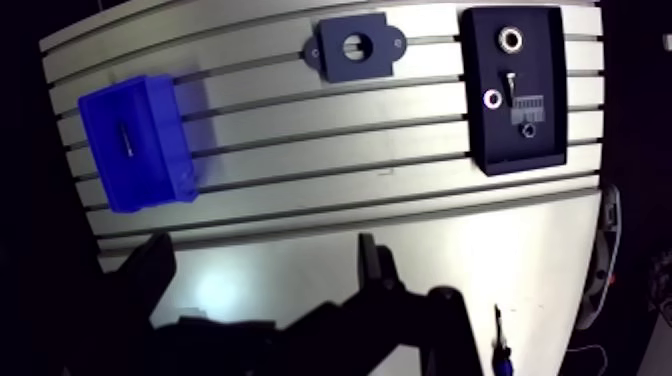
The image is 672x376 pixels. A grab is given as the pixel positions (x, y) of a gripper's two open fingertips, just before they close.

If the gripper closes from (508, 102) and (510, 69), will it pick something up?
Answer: No

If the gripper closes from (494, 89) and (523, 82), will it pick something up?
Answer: Yes

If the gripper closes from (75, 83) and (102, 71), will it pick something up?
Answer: No

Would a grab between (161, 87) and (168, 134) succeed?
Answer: No

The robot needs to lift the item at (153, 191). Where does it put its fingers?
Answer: [[152, 128], [178, 92]]

